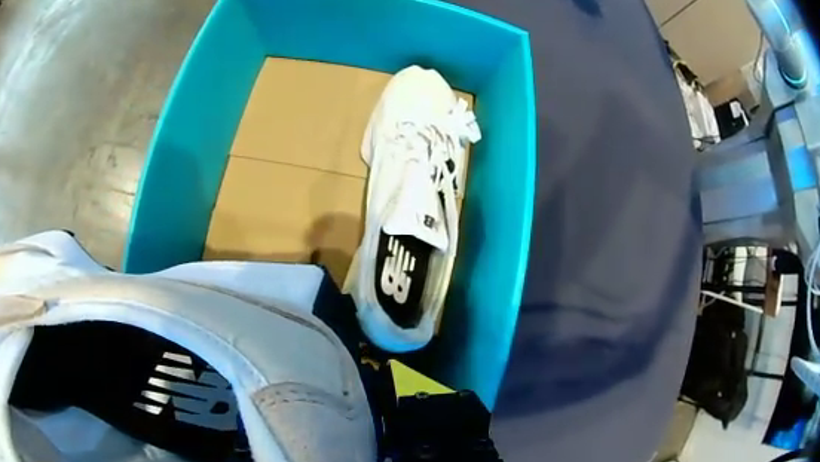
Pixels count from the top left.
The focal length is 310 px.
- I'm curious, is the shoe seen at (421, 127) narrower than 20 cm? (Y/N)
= Y
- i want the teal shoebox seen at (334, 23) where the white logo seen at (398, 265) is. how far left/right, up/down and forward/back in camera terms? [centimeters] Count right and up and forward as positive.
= (+6.3, -25.2, +2.1)
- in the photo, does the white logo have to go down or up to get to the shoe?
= up
